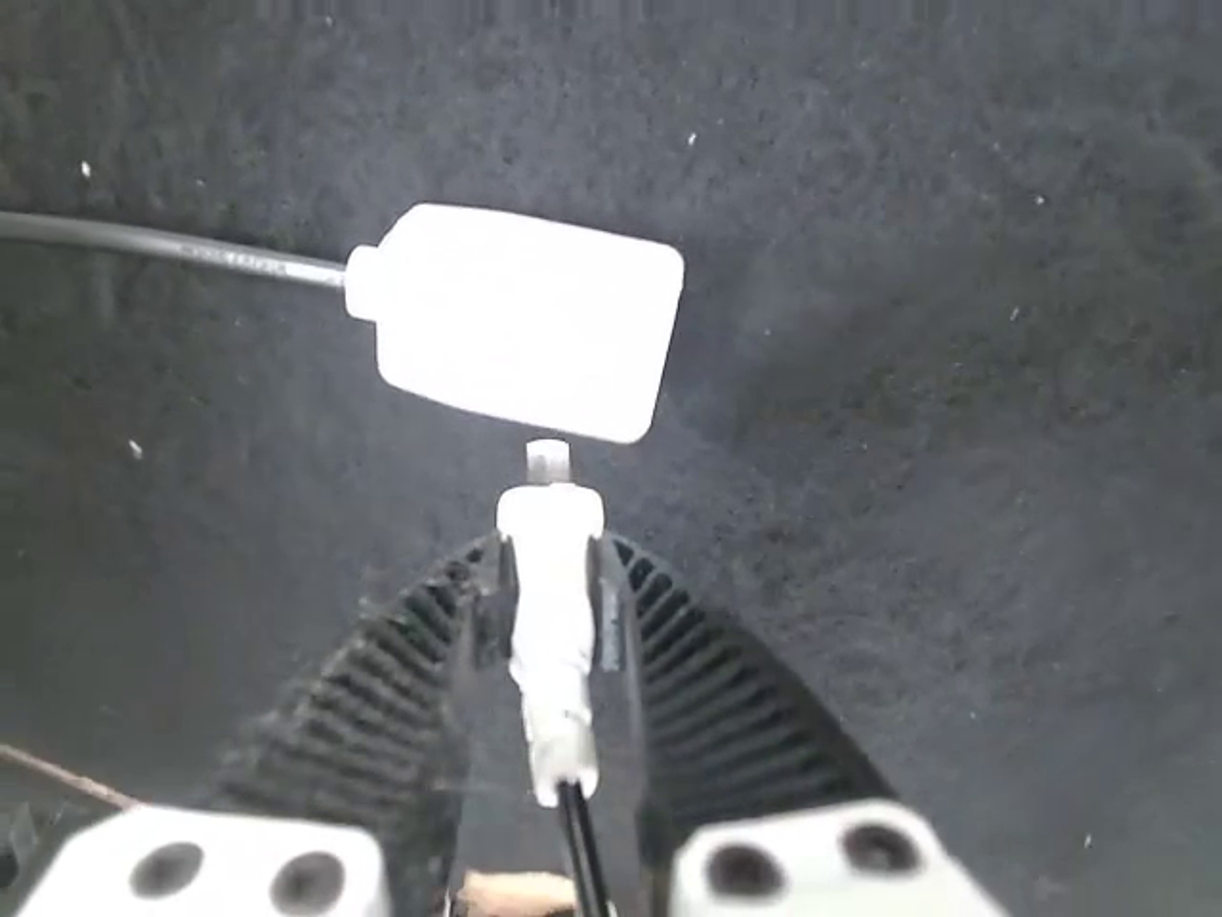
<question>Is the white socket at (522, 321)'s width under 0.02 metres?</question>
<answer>no</answer>
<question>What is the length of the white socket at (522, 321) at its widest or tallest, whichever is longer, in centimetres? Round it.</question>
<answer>6 centimetres</answer>
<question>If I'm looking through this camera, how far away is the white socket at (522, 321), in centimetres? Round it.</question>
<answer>14 centimetres</answer>
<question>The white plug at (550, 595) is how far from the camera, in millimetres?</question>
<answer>124 millimetres</answer>
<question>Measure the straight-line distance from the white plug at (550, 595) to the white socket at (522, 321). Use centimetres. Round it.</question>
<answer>4 centimetres</answer>
